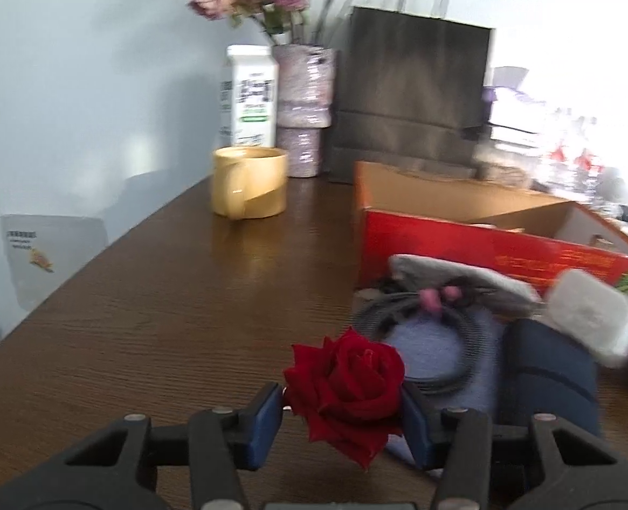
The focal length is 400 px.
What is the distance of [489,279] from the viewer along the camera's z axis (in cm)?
25.5

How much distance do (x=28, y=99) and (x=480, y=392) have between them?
1.164m

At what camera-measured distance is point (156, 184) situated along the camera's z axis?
0.875 m

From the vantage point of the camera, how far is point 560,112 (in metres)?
0.689

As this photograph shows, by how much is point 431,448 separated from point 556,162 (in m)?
0.805

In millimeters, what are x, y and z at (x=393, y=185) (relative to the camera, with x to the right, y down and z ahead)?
(104, -94, 526)

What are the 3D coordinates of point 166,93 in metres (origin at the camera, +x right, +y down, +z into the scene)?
(-0.323, -0.357, 0.791)

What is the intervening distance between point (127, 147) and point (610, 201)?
3.602ft

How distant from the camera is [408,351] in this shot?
0.242 meters

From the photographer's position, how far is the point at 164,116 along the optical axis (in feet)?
2.660

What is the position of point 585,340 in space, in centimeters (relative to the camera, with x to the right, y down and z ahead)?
(17.6, 5.2, 21.4)

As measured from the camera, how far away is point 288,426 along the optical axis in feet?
0.656

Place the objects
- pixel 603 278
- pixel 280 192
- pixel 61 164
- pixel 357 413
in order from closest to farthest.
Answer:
1. pixel 357 413
2. pixel 603 278
3. pixel 280 192
4. pixel 61 164

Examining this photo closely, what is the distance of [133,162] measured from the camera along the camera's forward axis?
2.817ft

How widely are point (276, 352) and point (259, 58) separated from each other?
531 millimetres

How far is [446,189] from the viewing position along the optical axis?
20.50 inches

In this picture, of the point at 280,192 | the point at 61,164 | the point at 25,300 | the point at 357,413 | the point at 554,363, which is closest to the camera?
the point at 357,413

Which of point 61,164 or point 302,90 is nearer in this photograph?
point 302,90

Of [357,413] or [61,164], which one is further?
[61,164]

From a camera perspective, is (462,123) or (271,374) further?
(462,123)

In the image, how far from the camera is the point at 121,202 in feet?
2.957

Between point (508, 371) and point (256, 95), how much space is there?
569 millimetres

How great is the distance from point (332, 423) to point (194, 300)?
0.673 ft
